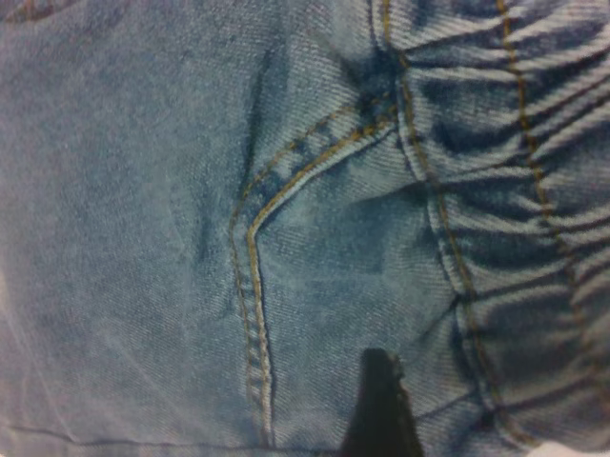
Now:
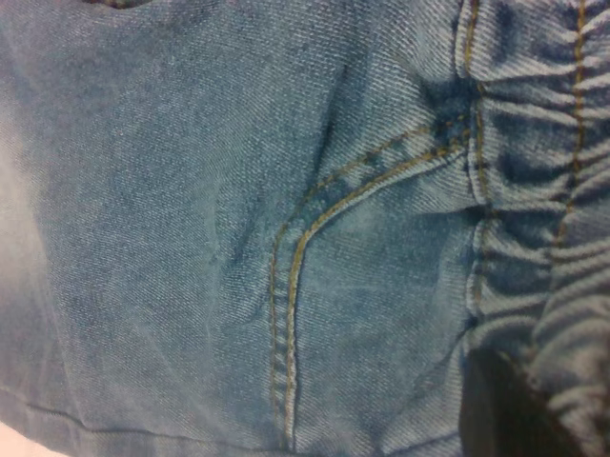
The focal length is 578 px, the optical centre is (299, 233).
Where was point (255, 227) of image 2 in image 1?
[212, 222]
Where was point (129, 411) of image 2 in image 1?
[113, 424]
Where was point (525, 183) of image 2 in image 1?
[471, 150]
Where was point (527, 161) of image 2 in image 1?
[469, 126]
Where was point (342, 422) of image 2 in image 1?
[321, 411]
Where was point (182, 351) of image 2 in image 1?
[157, 358]
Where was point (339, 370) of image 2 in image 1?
[312, 360]
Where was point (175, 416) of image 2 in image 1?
[159, 424]
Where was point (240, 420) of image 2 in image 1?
[222, 421]
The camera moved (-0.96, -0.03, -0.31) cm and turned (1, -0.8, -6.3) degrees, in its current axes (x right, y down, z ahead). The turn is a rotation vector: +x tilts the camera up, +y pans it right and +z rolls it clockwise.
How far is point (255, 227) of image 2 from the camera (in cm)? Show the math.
Match in image 1: (212, 222)
Lens distortion: small
Without the rotation = (212, 222) rotated by (-1, 0.8, 6.3) degrees = (221, 223)
Parallax in x = 221 - 255 = -34 px
Pixels from centre = 221 - 299 = -78 px
Depth = (focal length × move right - pixels from centre × move ahead) / parallax = (578 × (-0.96) - (-78) × (-0.31)) / (-34) = (-554.88 - 24.18) / (-34) = -579.06 / (-34) = 17.0 cm
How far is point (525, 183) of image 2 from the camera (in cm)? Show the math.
Match in image 1: (471, 150)
Lens distortion: small
Without the rotation = (471, 150) rotated by (-1, 0.8, 6.3) degrees = (487, 180)
Parallax in x = 487 - 525 = -38 px
Pixels from centre = 487 - 299 = 188 px
Depth = (focal length × move right - pixels from centre × move ahead) / parallax = (578 × (-0.96) - 188 × (-0.31)) / (-38) = (-554.88 - (-58.28)) / (-38) = -496.6 / (-38) = 13.1 cm
